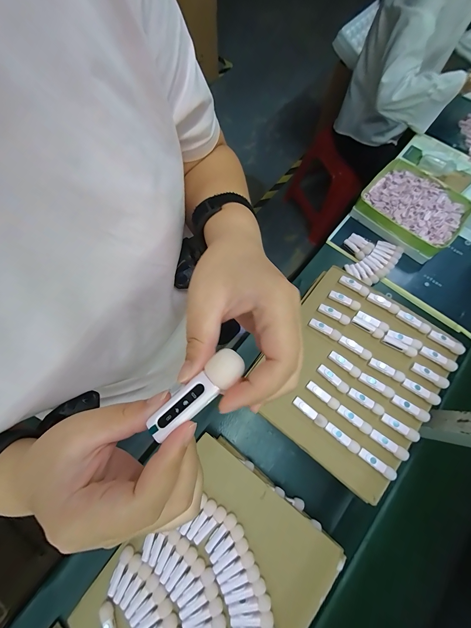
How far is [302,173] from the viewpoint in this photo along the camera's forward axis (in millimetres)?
1591

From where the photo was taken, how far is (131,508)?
4.93 inches

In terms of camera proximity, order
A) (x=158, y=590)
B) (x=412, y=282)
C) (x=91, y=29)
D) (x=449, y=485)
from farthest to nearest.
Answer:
(x=412, y=282) → (x=449, y=485) → (x=158, y=590) → (x=91, y=29)

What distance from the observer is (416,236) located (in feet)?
2.045

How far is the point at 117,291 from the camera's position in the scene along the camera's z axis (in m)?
0.212

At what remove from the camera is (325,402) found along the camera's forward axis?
48.0 cm

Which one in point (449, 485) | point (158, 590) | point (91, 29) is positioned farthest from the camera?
point (449, 485)

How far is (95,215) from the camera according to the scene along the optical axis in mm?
178

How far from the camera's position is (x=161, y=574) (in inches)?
16.63

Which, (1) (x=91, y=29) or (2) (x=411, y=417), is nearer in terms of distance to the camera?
(1) (x=91, y=29)

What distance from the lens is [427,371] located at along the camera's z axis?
1.589 feet

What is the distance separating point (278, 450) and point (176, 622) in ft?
0.970

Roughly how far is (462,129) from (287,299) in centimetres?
104.9

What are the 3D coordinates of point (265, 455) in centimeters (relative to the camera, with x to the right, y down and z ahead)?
(6.1, 28.8, 54.3)

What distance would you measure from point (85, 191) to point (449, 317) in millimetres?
747

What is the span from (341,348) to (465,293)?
0.382 meters

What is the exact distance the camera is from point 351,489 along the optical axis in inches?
17.69

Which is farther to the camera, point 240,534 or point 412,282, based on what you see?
point 412,282

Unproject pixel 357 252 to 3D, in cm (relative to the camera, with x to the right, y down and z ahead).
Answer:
(30.7, -15.4, 66.8)

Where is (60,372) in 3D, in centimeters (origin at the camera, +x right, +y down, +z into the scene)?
(-13.3, 4.4, 20.2)

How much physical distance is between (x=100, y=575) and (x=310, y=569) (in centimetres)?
34.0

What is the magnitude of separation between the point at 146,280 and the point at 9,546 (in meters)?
1.109

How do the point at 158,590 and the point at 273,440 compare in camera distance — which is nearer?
the point at 158,590
